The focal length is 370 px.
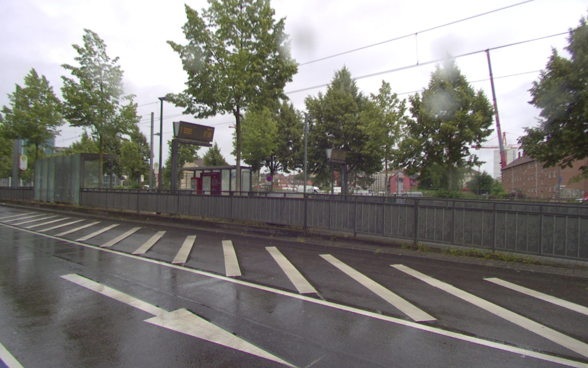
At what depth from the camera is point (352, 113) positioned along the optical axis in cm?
3295

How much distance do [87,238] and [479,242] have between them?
9.96 m

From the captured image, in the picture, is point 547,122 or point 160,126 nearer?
point 160,126

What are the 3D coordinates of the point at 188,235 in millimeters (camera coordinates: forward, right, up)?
(11091, -3208, -1527)

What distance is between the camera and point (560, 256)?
618cm

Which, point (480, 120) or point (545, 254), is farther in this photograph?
point (480, 120)

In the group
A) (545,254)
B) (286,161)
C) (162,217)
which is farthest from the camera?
(286,161)

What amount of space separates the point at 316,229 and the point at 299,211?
2.20 ft

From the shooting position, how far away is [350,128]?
106ft

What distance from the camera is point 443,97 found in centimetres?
2827

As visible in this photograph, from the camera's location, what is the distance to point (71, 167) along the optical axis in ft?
63.0

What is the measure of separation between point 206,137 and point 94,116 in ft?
20.9

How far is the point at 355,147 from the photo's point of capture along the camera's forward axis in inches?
1309

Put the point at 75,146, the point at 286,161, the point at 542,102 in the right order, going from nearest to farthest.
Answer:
the point at 542,102, the point at 286,161, the point at 75,146

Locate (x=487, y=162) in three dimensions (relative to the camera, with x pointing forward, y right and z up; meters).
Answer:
(29.56, 15.31, 1.66)

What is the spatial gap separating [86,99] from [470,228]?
56.1 feet

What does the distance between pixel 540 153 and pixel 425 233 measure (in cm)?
2402

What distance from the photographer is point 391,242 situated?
798 centimetres

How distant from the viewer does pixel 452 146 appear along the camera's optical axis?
3011cm

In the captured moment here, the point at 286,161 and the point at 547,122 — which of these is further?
the point at 286,161

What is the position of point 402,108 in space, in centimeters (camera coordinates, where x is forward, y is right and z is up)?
(2035, 599, 406)

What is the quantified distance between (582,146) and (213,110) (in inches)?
978

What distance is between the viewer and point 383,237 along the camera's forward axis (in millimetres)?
8411
